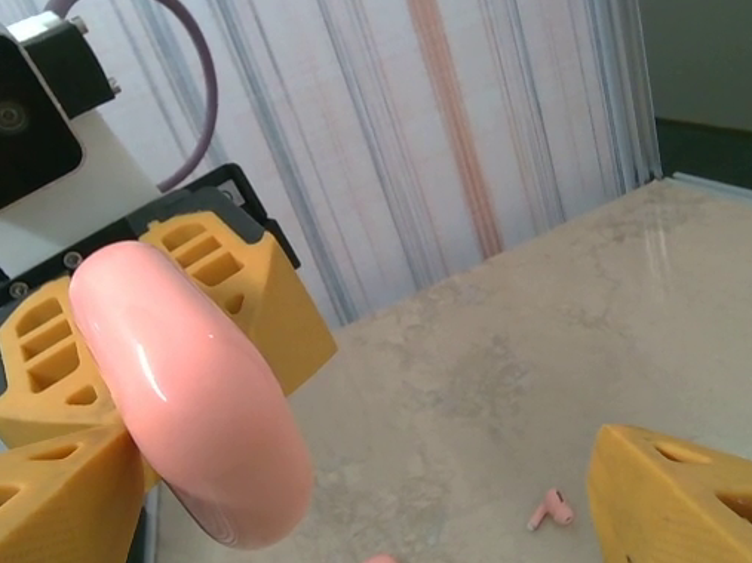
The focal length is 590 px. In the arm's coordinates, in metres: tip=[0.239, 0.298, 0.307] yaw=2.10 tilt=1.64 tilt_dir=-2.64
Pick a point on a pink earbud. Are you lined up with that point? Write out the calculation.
Pink earbud: at (553, 505)
Where the gripper would land if lowered straight down: below the picture
Error right in the picture ≈ 0.045 m
Error up in the picture ≈ 0.225 m
Picture right, in the arm's axes = (cos(yaw), sin(yaw)) = (cos(2.10), sin(2.10)) = (-0.505, 0.863)
Picture up, in the arm's axes = (-sin(yaw), cos(yaw)) = (-0.863, -0.505)
Move = error right × picture right + error up × picture up = 0.045 × (-0.505, 0.863) + 0.225 × (-0.863, -0.505) = (-0.217, -0.075) m
Target = tip + move = (0.239, 0.298) + (-0.217, -0.075) = (0.022, 0.223) m
Length of the move = √((-0.217)² + (-0.075)²) = 0.230 m
Lined up (within 0.02 m)? 0.230 ≥ 0.02, so no
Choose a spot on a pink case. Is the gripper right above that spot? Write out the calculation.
Pink case: at (198, 397)
Where the gripper would land if lowered straight down: below the picture
Error right in the picture ≈ -0.017 m
Error up in the picture ≈ -0.009 m, ignoring height (the point only appears above the landing spot because of the viewpoint)
Picture right, in the arm's axes = (cos(yaw), sin(yaw)) = (cos(2.10), sin(2.10)) = (-0.505, 0.863)
Picture up, in the arm's axes = (-sin(yaw), cos(yaw)) = (-0.863, -0.505)
Move = error right × picture right + error up × picture up = -0.017 × (-0.505, 0.863) + (-0.009) × (-0.863, -0.505) = (0.016, -0.010) m
Target = tip + move = (0.239, 0.298) + (0.016, -0.010) = (0.255, 0.288) m
Length of the move = √(0.016² + (-0.010)²) = 0.019 m
Lined up (within 0.02 m)? 0.019 < 0.02, so yes
